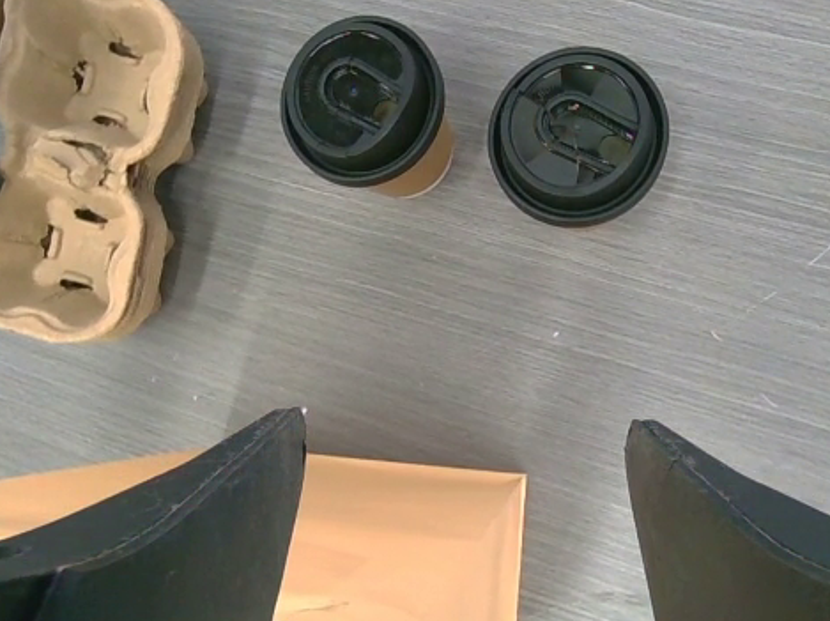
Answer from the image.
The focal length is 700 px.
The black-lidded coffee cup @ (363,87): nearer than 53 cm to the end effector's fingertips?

yes

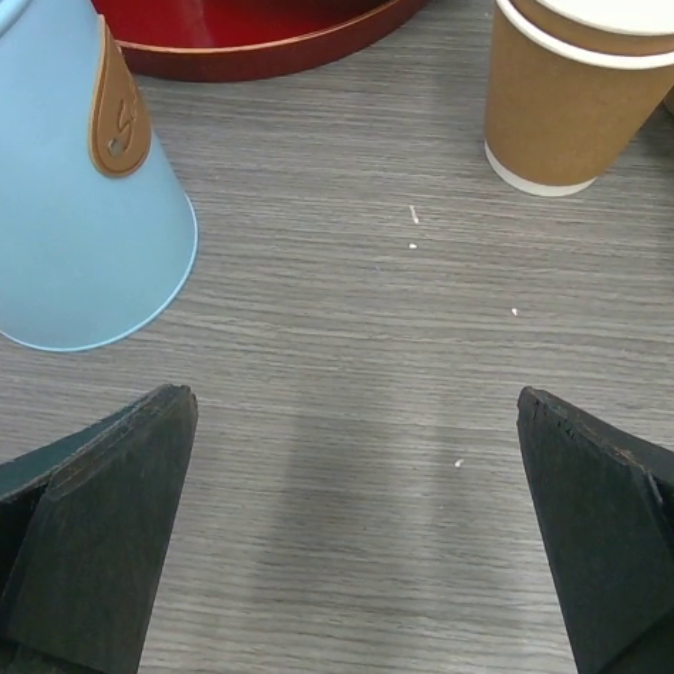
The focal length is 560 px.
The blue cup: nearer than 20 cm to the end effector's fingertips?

yes

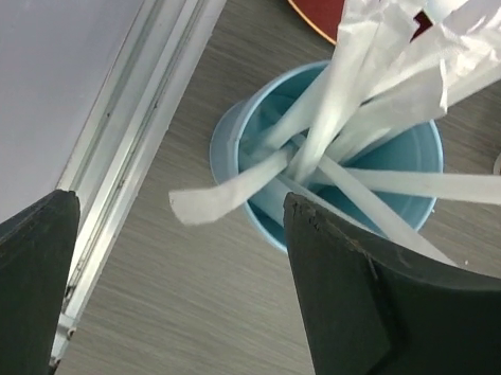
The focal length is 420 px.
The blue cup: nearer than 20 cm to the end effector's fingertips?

yes

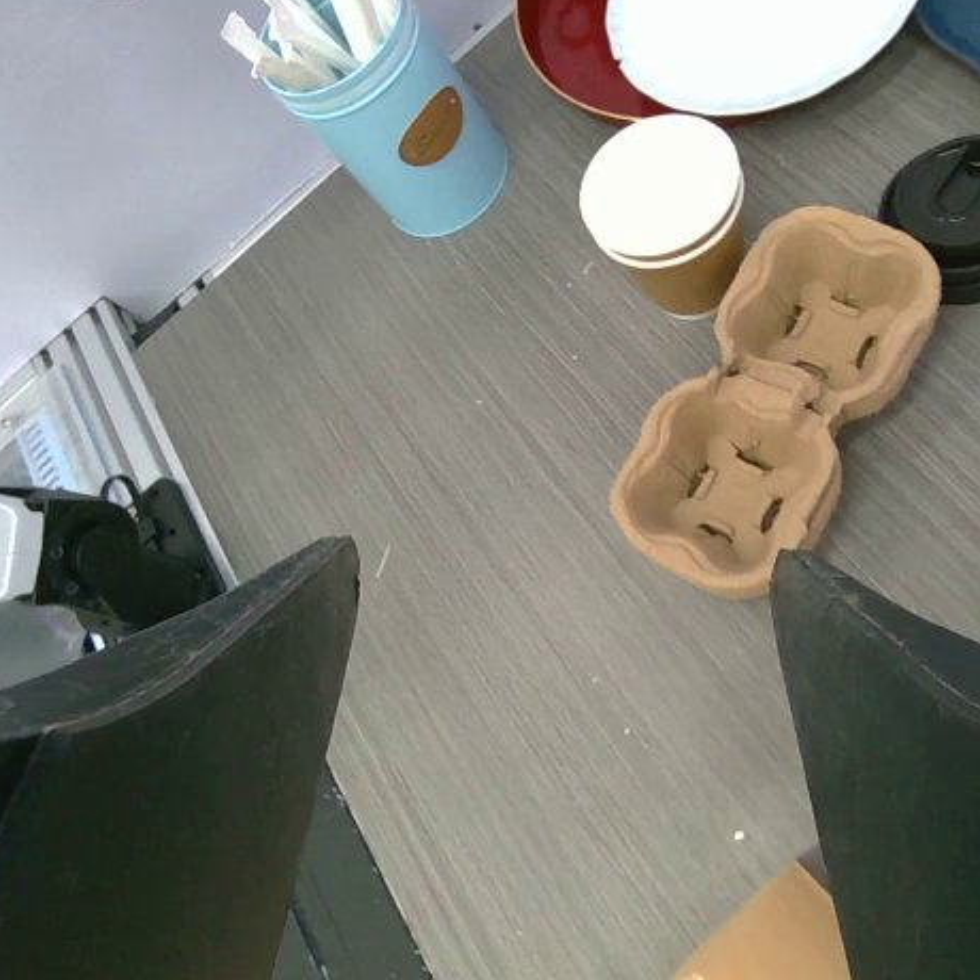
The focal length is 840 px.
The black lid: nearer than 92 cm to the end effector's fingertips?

yes

